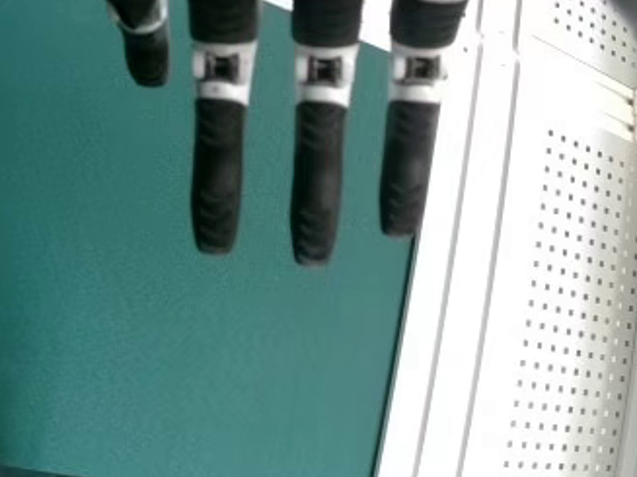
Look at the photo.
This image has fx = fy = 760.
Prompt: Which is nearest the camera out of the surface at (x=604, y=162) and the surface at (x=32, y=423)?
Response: The surface at (x=32, y=423)

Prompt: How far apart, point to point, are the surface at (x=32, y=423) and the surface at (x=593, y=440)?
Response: Roughly 0.627 m

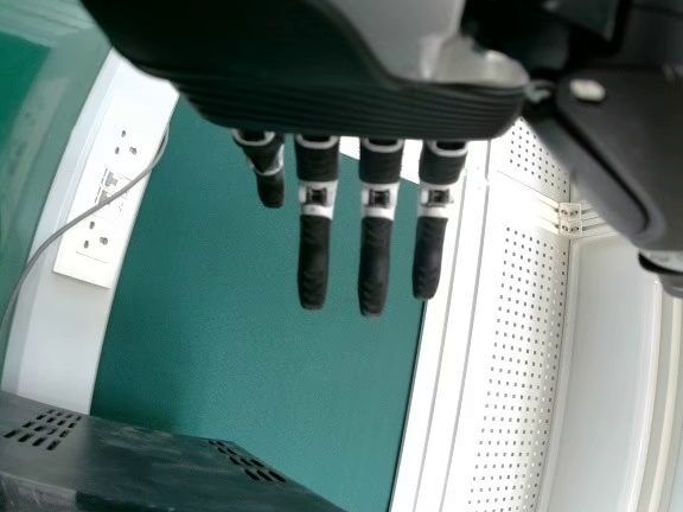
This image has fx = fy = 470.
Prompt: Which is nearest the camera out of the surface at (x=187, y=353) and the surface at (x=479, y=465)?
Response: The surface at (x=187, y=353)

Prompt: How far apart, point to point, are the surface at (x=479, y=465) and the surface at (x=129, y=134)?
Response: Roughly 0.747 m

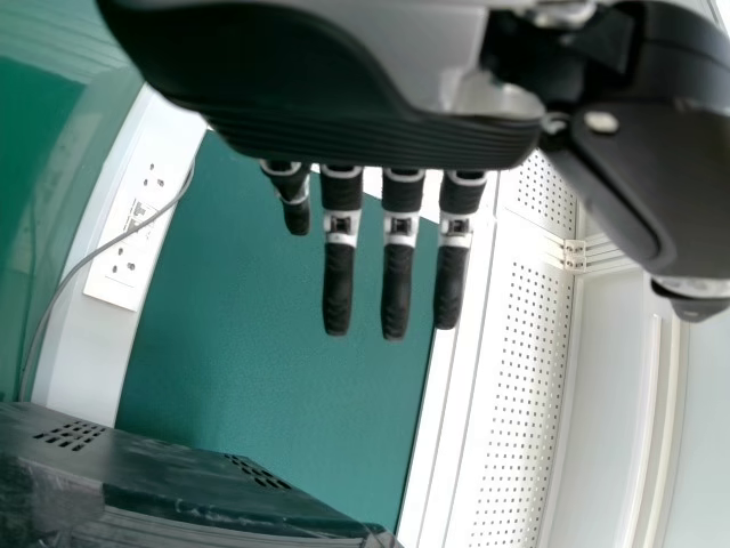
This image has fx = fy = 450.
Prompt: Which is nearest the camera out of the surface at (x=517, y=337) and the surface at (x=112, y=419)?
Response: The surface at (x=112, y=419)

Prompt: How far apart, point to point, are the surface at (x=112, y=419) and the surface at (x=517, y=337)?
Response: Roughly 0.695 m

